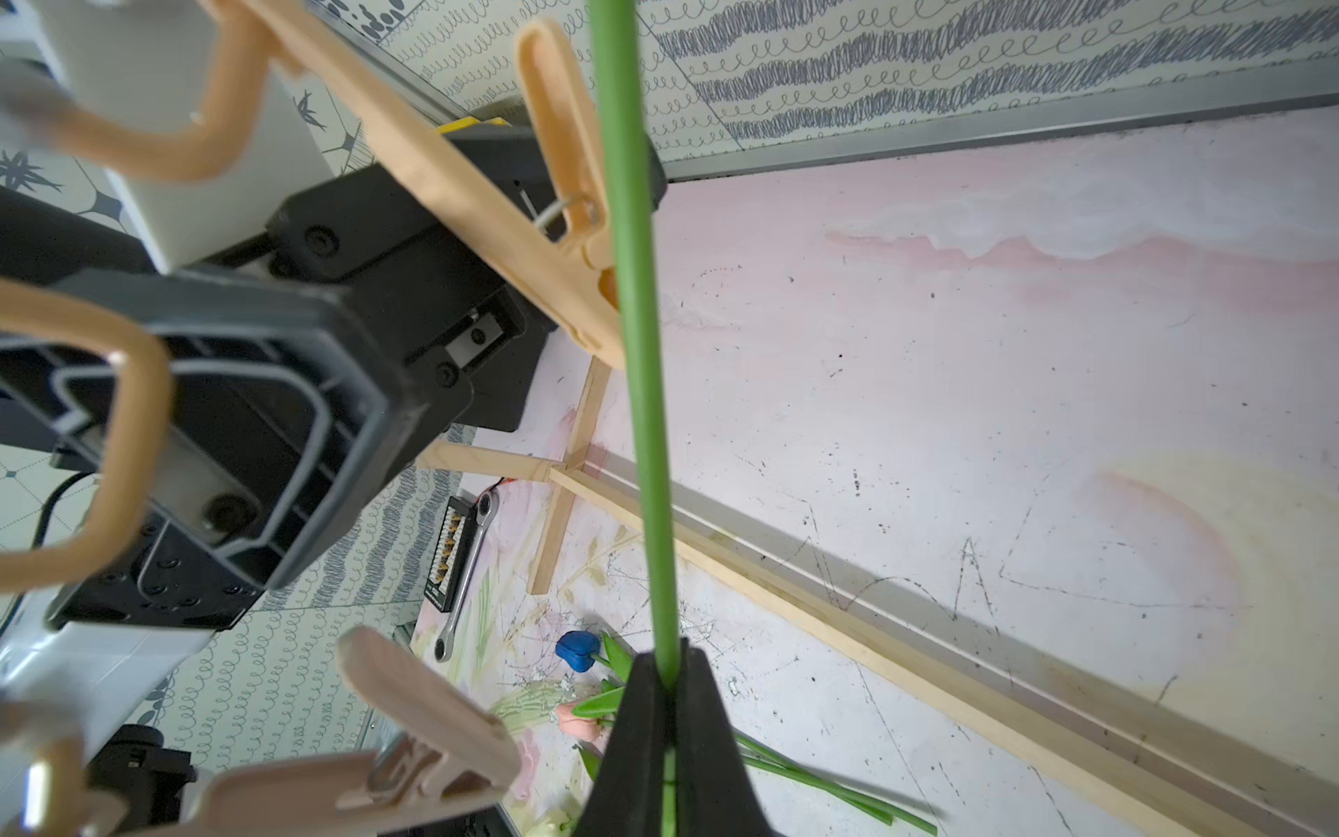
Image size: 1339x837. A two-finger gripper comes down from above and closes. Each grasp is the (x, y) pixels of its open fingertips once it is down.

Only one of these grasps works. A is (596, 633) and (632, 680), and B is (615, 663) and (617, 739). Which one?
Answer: B

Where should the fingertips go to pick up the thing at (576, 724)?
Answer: [[596, 677], [605, 757]]

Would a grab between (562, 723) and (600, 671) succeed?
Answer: No

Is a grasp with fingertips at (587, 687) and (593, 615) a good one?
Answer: Yes

